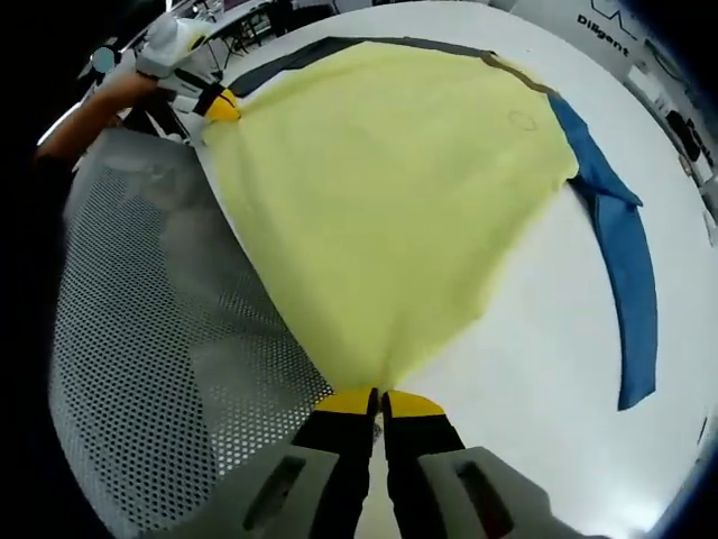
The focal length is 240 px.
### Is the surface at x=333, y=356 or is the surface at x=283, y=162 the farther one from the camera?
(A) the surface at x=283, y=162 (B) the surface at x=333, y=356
A

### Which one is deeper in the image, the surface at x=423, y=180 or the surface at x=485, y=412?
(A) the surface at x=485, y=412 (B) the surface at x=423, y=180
B

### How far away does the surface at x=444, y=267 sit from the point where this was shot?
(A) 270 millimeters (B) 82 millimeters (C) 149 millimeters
C

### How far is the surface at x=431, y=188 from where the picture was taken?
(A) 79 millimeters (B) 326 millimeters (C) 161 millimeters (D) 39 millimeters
C

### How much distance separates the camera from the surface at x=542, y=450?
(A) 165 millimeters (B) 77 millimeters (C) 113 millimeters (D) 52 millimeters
C

